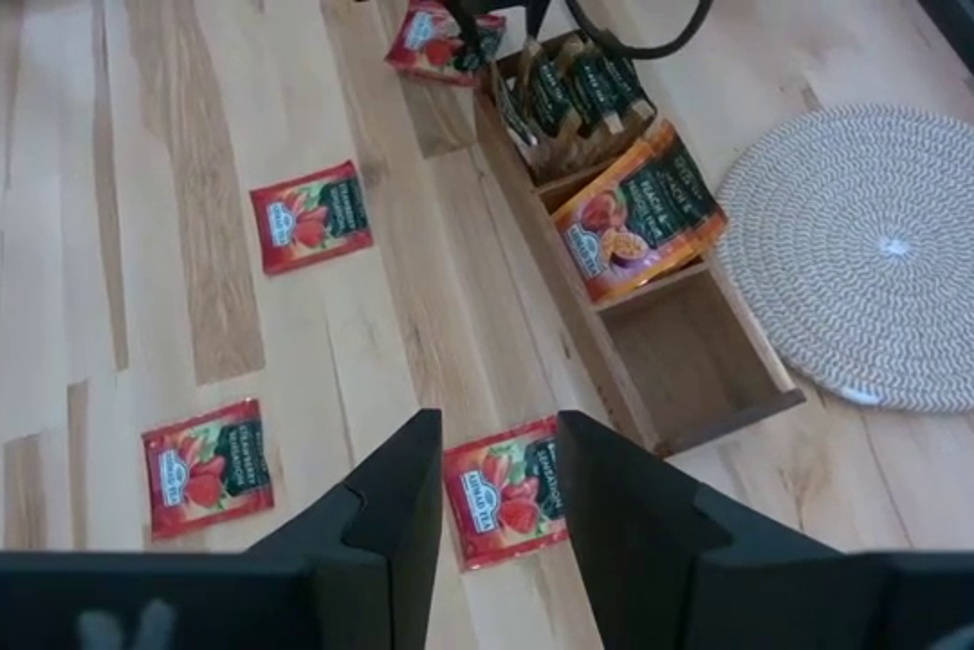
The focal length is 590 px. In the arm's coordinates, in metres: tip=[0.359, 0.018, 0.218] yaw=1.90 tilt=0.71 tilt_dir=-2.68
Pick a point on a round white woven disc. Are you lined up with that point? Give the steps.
Round white woven disc: at (868, 250)
Spot straight below the gripper: (507, 503)
Gap right in the image ≈ 0.215 m
Gap up in the image ≈ 0.141 m
Image right, in the arm's axes = (cos(yaw), sin(yaw)) = (cos(1.90), sin(1.90)) = (-0.323, 0.946)
Image up, in the arm's axes = (-sin(yaw), cos(yaw)) = (-0.946, -0.323)
Move = gap right × image right + gap up × image up = 0.215 × (-0.323, 0.946) + 0.141 × (-0.946, -0.323) = (-0.203, 0.158) m
Goal = tip + move = (0.359, 0.018) + (-0.203, 0.158) = (0.156, 0.176) m
Length of the move = √((-0.203)² + 0.158²) = 0.257 m
Lined up (within 0.02 m)? 0.257 ≥ 0.02, so no
